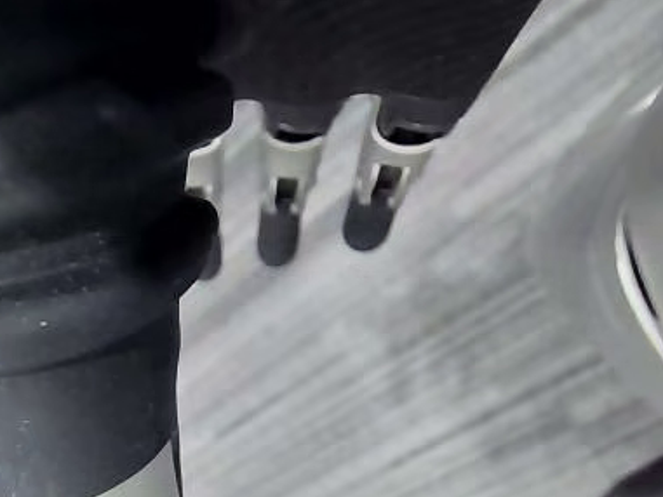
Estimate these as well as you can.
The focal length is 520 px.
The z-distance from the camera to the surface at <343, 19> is 7.5 centimeters.
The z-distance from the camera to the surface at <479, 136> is 58.3 centimeters.
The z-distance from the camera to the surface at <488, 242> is 57.0 centimeters.
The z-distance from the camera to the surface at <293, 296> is 61.5 centimeters.
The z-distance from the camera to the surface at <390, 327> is 58.4 centimeters.
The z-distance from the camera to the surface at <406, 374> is 57.6 centimeters.
